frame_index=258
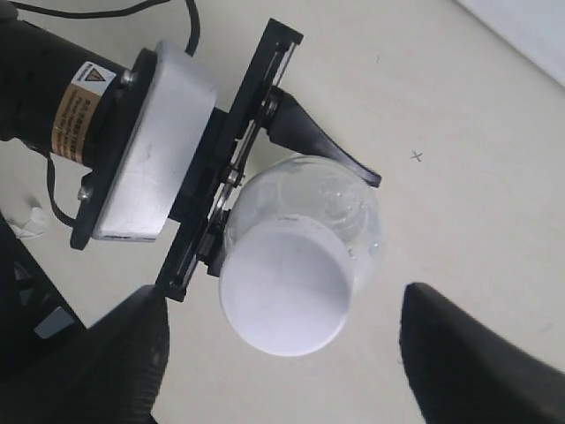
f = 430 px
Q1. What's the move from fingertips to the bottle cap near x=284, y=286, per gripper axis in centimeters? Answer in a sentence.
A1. Move 0.1 centimetres left, 0.5 centimetres up and 0.8 centimetres forward.

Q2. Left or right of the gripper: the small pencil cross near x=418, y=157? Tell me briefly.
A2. Going by the photo, right.

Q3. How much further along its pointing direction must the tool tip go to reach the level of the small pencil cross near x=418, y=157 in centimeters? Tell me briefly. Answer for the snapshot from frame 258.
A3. Around 22.4 centimetres forward.

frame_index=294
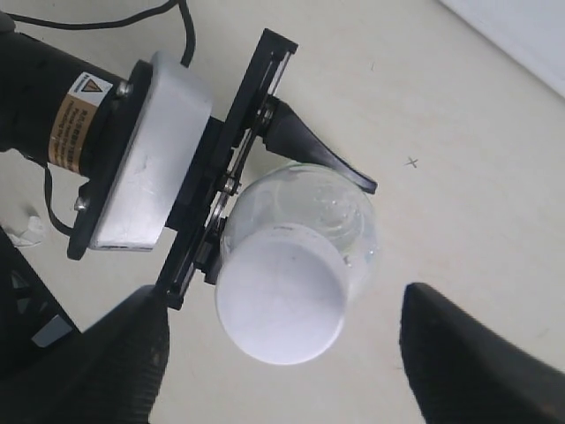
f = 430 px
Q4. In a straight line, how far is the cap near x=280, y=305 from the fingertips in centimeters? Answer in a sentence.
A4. It's 0.8 centimetres.

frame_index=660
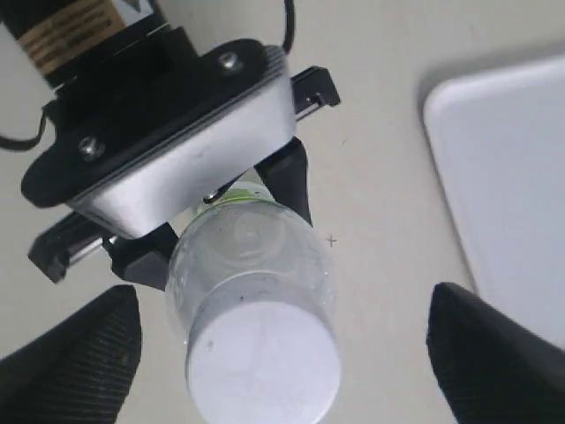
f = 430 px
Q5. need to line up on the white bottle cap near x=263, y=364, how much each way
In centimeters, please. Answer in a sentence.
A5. Go 0.6 centimetres left and 0.5 centimetres down.

